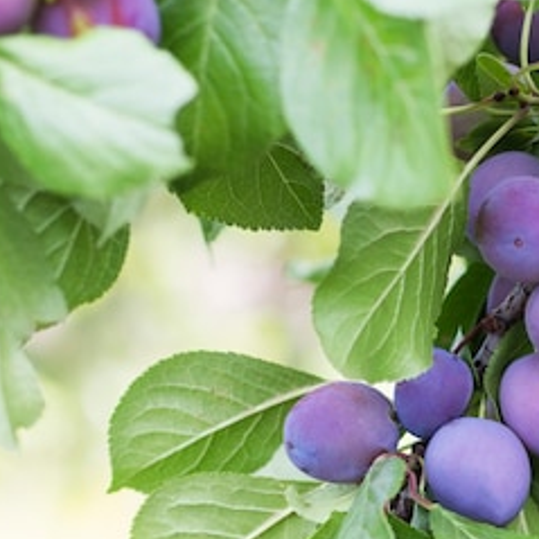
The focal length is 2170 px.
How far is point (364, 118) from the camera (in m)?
0.66
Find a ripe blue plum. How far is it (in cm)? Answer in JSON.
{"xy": [102, 7], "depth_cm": 67.8}
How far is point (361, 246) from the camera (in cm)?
76.6
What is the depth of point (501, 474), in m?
0.77
